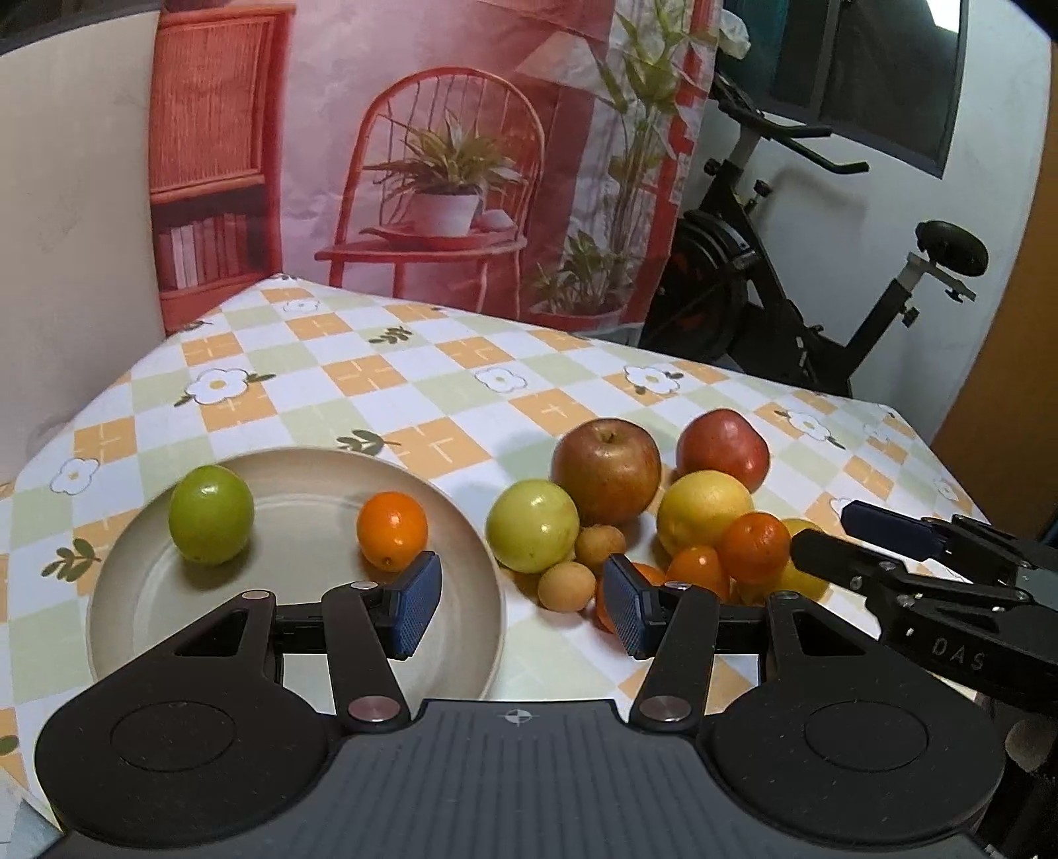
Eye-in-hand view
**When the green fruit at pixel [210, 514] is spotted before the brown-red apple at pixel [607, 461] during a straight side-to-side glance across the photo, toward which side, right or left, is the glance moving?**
Right

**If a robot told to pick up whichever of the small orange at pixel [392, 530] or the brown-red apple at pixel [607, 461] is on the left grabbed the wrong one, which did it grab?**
The brown-red apple

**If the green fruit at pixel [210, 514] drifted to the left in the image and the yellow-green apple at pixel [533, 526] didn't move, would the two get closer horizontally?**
No

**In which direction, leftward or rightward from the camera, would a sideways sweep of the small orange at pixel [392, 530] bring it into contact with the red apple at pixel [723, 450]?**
Rightward

